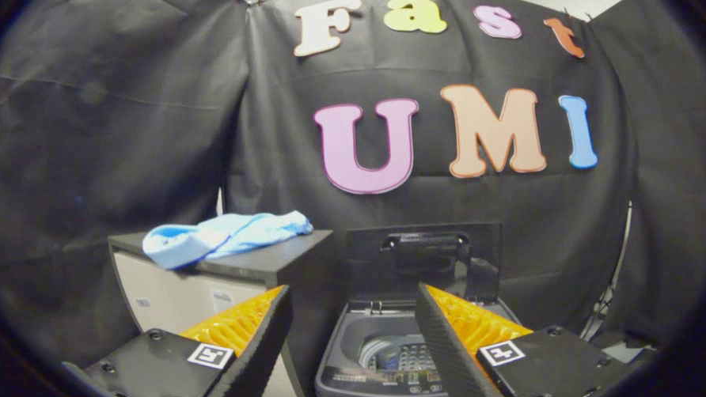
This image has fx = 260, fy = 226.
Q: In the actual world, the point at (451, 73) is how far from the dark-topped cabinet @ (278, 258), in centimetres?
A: 73.0 cm
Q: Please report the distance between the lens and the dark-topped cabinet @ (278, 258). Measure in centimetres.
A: 30.9 cm
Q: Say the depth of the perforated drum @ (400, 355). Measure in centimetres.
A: 35.7 cm
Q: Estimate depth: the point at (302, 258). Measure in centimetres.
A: 33.9 cm
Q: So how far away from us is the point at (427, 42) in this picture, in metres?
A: 0.661 m
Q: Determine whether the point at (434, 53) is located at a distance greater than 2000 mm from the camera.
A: No
